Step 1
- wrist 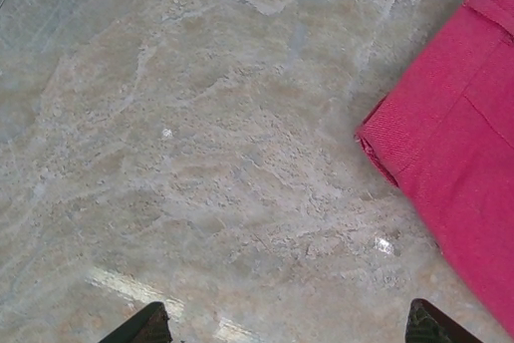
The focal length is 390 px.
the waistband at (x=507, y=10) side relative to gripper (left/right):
right
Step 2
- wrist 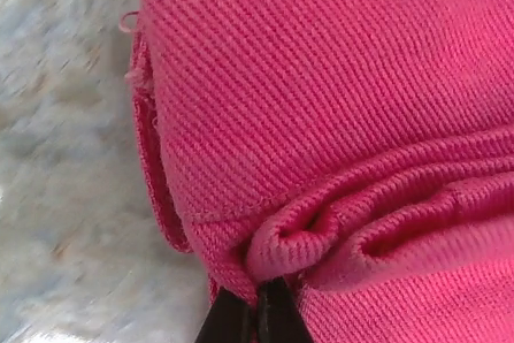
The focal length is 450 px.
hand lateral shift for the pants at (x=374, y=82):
right by 2.6 cm
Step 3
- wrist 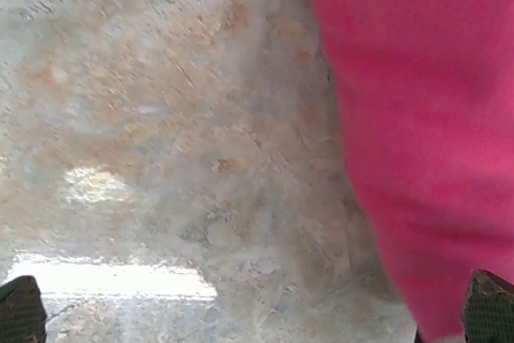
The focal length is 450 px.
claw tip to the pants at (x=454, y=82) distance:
9.4 cm
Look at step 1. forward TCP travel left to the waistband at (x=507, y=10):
22.3 cm
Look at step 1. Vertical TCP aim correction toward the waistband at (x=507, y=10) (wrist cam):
up
